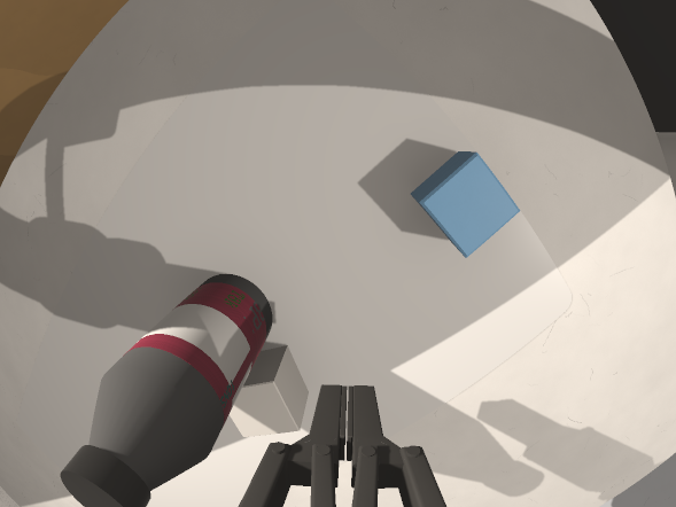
Say the depth of the block at (x=271, y=396). A rough figure will do. 0.18m, roughly.
How far does the camera sit from the cube at (x=466, y=201)? A rough figure will do. About 0.15m from the camera.
Depth of the bottle at (x=169, y=398) from the viewer? A rough figure will do. About 0.10m.
